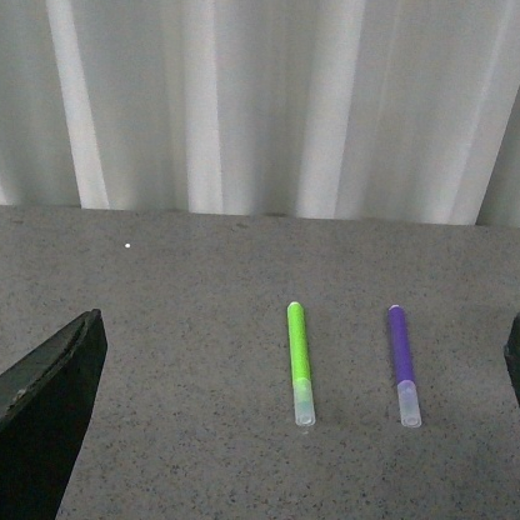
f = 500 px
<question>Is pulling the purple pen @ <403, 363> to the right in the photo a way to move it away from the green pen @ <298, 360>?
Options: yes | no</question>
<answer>yes</answer>
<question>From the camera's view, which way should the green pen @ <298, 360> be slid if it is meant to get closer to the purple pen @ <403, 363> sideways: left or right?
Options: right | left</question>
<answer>right</answer>
